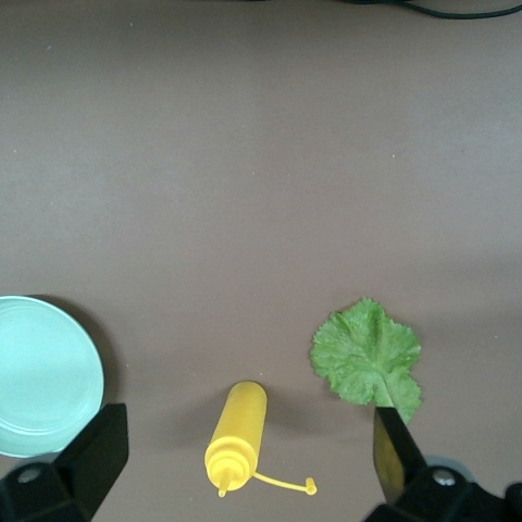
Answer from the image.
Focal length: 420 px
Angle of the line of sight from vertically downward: 8°
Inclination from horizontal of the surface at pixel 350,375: 11°
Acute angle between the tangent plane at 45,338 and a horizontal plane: 3°
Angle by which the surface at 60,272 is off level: 0°
